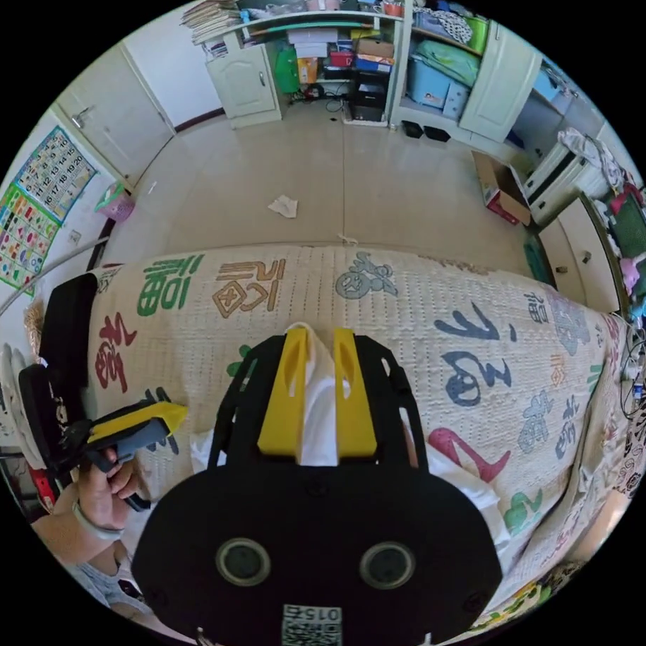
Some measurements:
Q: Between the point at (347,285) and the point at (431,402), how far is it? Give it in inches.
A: About 5.4 inches.
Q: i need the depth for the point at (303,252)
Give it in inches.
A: About 8.5 inches.
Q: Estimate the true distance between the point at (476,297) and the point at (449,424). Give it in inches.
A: About 5.6 inches.
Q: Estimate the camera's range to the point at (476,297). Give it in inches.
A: About 7.3 inches.
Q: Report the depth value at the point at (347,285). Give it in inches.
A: About 7.7 inches.
